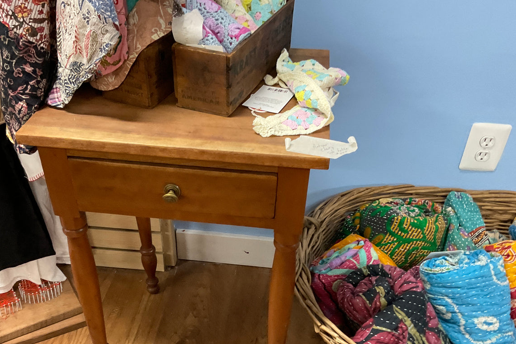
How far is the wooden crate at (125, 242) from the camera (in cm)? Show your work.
Endpoints: (88, 237), (176, 245)
Actual size ≈ 25.2 cm
Size in the image = √((176 − 88)² + (245 − 237)²) = 88 px
Focal length ≈ 480 px
Distance from the camera = focal length × actual size ÷ size in the image = 480 × 25.2 ÷ 88 = 137.5 cm
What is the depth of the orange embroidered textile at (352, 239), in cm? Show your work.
Endpoints: (327, 251), (396, 266)
Actual size ≈ 16.7 cm
Size in the image = √((396 − 327)² + (266 − 251)²) = 71 px
Distance from the camera = focal length × actual size ÷ size in the image = 480 × 16.7 ÷ 71 = 112.9 cm
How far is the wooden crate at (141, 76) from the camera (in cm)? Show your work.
Endpoints: (171, 32), (107, 98)
Actual size ≈ 15.1 cm
Size in the image = √((171 − 107)² + (98 − 32)²) = 92 px
Distance from the camera = focal length × actual size ÷ size in the image = 480 × 15.1 ÷ 92 = 78.8 cm
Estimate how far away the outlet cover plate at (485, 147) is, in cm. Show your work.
Endpoints: (492, 123), (477, 171)
Actual size ≈ 12.3 cm
Size in the image = √((492 − 477)² + (171 − 123)²) = 50 px
Distance from the camera = focal length × actual size ÷ size in the image = 480 × 12.3 ÷ 50 = 118.1 cm
